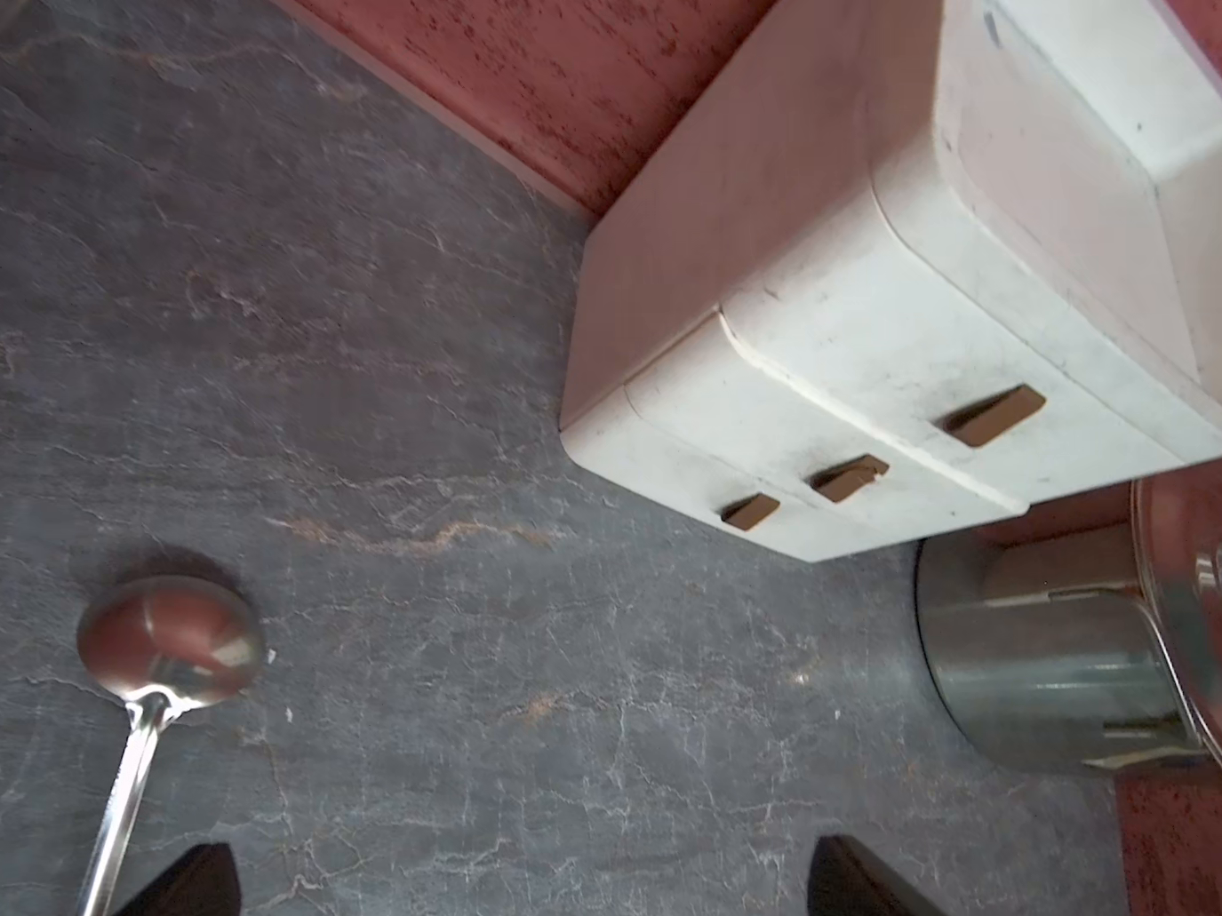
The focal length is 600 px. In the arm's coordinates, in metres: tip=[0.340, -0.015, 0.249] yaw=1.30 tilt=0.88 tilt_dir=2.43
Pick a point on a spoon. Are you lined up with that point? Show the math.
Spoon: at (171, 638)
Spot straight below the gripper: (301, 771)
Offset right in the picture ≈ -0.064 m
Offset up in the picture ≈ 0.054 m
Picture right, in the arm's axes = (cos(yaw), sin(yaw)) = (cos(1.30), sin(1.30)) = (0.267, 0.964)
Picture up, in the arm's axes = (-sin(yaw), cos(yaw)) = (-0.964, 0.267)
Move = offset right * picture right + offset up * picture up = -0.064 * (0.267, 0.964) + 0.054 * (-0.964, 0.267) = (-0.069, -0.047) m
Goal = tip + move = (0.340, -0.015) + (-0.069, -0.047) = (0.271, -0.062) m
Distance to move = sqrt((-0.069)^2 + (-0.047)^2) = 0.083 m
Lined up (within 0.02 m)? 0.083 >= 0.02, so no
